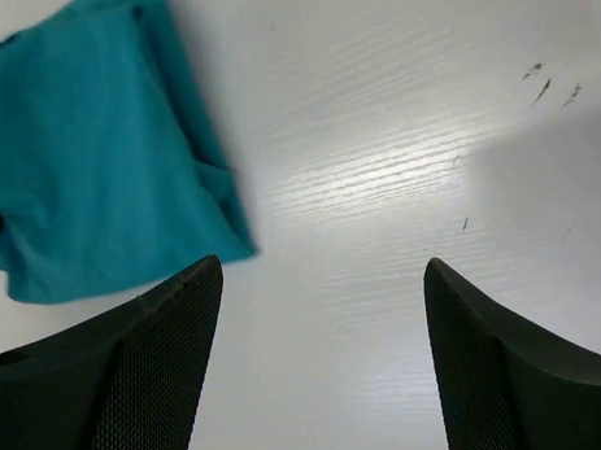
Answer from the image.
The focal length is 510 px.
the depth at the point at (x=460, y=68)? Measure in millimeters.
roughly 257 millimeters
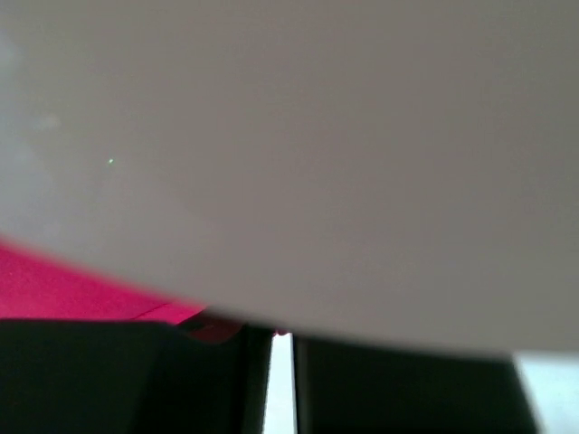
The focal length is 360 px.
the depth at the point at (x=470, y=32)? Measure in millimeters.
roughly 101 millimeters
